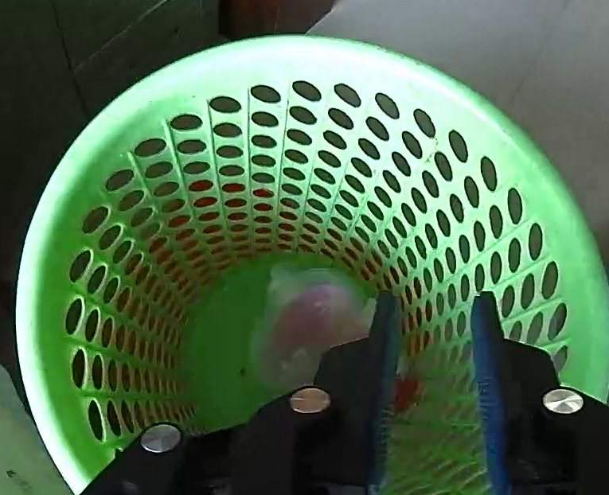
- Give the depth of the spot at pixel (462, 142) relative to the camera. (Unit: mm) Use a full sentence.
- The depth of the spot at pixel (462, 142) is 261 mm.
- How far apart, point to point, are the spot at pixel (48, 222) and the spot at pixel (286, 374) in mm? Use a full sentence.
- Measured in 3D, the distance from the spot at pixel (48, 222) to the spot at pixel (286, 374) is 238 mm.
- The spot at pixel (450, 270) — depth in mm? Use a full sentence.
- Relative to the camera, the spot at pixel (450, 270) sits at a depth of 326 mm.
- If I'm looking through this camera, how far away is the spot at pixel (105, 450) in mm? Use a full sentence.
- The spot at pixel (105, 450) has a depth from the camera of 181 mm.
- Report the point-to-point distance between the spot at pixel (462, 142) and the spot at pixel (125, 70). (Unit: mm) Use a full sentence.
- Measured point to point, the spot at pixel (462, 142) and the spot at pixel (125, 70) are 822 mm apart.
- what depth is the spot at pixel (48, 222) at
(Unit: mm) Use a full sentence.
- As far as I can tell, the spot at pixel (48, 222) is 194 mm from the camera.
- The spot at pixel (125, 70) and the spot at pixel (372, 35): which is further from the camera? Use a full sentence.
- Of the spot at pixel (125, 70) and the spot at pixel (372, 35), the more remote from the camera is the spot at pixel (372, 35).
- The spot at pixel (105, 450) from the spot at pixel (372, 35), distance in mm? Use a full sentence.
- From the spot at pixel (105, 450) to the spot at pixel (372, 35) it is 1292 mm.
